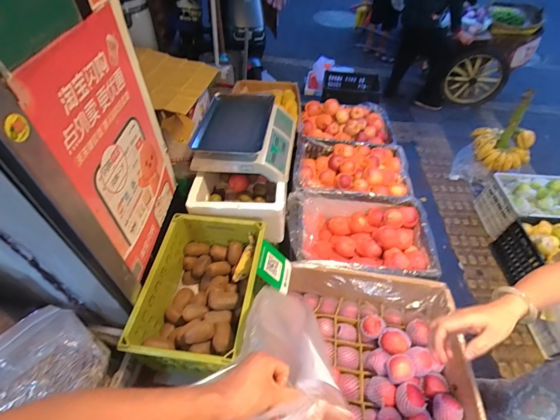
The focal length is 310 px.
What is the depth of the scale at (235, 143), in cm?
111.5
